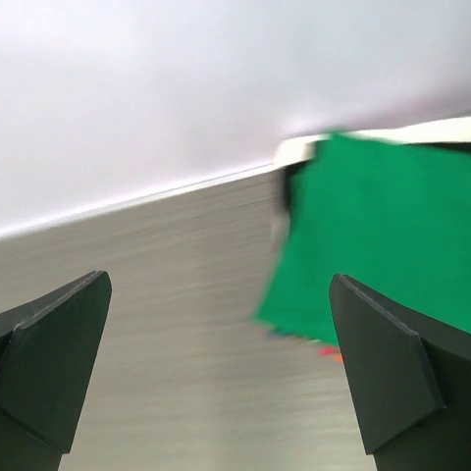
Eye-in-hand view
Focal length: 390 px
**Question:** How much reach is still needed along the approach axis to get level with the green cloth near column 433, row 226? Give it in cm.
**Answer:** 15.2 cm

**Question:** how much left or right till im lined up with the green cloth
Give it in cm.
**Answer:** right 19.6 cm

